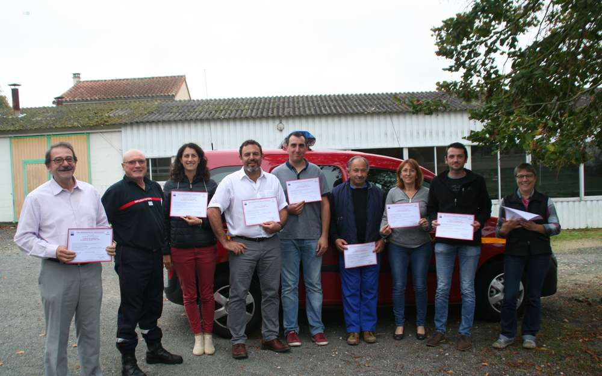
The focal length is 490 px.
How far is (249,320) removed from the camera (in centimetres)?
518

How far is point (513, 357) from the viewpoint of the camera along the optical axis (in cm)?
455

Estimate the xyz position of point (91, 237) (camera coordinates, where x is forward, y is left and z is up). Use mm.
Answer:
(3674, 1558, -368)

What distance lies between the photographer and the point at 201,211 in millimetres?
4512

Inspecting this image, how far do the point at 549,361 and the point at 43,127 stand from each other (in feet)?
53.8

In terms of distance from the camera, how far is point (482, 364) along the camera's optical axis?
174 inches

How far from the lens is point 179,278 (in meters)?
4.69

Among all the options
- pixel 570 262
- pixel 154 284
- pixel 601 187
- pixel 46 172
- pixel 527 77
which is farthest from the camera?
pixel 46 172

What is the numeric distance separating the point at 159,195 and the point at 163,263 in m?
0.63

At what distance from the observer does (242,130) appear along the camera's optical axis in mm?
14992

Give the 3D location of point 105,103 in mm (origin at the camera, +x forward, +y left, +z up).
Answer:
(19531, 7758, 3337)

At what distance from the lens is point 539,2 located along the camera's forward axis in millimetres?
5590

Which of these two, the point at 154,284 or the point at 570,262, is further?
the point at 570,262

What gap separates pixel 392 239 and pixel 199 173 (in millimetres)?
2017

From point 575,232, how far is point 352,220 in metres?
10.8

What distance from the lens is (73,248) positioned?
3.59 metres

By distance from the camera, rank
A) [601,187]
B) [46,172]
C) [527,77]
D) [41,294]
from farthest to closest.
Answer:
[46,172] → [601,187] → [527,77] → [41,294]

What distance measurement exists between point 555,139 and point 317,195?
8.46 feet

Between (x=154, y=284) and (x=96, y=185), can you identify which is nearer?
(x=154, y=284)

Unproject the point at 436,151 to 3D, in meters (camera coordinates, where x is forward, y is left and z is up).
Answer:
(14.52, -3.99, 1.08)

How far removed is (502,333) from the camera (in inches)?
190

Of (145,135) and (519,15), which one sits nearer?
(519,15)

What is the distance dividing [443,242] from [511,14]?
2711 millimetres
